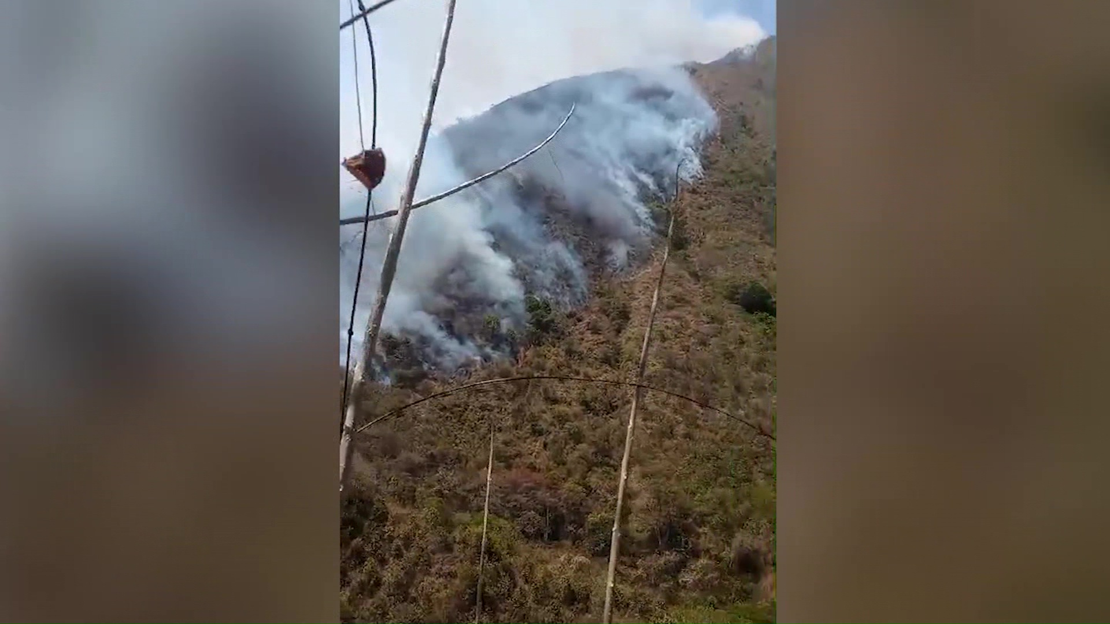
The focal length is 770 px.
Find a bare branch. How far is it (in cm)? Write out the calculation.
Location: (464, 184)
Endpoints: (340, 225), (573, 113)
Size in the image = √((573 − 340)² + (225 − 113)²) = 259 px
Actual size ≈ 70.0 cm
Depth = focal length × actual size / size in the image = 770 × 70.0 / 259 = 208.1 cm
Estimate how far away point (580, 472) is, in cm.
207.2
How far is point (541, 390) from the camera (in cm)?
208.2
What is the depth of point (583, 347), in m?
2.080
